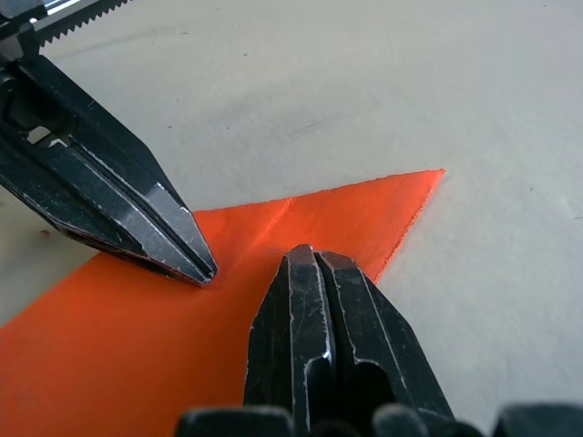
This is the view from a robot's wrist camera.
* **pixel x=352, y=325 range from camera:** 6.3 centimetres
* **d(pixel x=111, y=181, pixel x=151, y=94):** 9.5 centimetres
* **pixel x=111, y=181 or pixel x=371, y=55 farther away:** pixel x=371, y=55
